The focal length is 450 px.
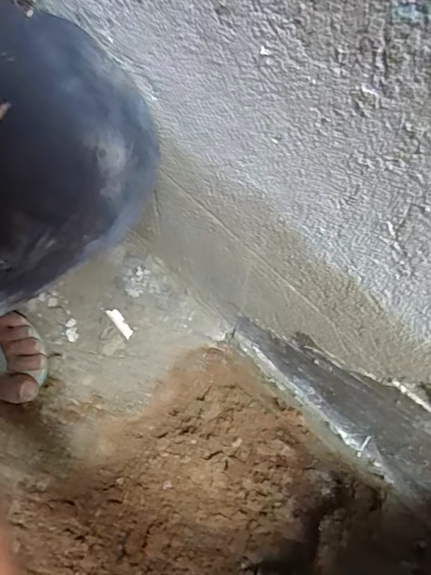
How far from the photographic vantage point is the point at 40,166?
226 mm

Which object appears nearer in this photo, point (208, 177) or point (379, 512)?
point (208, 177)

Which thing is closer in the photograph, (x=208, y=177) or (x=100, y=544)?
(x=208, y=177)

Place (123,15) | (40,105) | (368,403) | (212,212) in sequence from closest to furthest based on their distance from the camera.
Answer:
(40,105) < (123,15) < (212,212) < (368,403)

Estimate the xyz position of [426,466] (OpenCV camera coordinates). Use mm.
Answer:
(182, 154, 387)

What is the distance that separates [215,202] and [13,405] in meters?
0.415

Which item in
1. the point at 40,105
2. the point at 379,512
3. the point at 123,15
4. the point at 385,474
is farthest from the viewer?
the point at 379,512

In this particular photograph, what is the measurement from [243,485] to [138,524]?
162 millimetres

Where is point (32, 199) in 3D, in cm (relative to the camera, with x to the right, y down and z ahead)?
(-9.5, -4.6, 23.4)

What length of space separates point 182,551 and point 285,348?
38.4 centimetres

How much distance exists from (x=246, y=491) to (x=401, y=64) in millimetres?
652

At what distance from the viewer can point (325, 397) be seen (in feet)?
1.487

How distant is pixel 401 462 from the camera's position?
42.7 cm

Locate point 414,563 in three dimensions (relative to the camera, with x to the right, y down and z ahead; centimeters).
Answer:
(21.5, 29.8, 48.5)

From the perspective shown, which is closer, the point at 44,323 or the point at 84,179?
the point at 84,179

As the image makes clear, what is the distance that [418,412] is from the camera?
0.316 m

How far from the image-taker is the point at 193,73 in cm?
22.8

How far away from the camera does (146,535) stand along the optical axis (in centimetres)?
62.2

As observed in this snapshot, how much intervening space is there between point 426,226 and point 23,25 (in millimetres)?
219

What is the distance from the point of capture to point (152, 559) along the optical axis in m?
0.617

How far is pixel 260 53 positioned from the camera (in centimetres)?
18.3

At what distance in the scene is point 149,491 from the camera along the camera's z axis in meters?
0.634

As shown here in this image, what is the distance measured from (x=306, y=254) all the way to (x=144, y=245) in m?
0.319
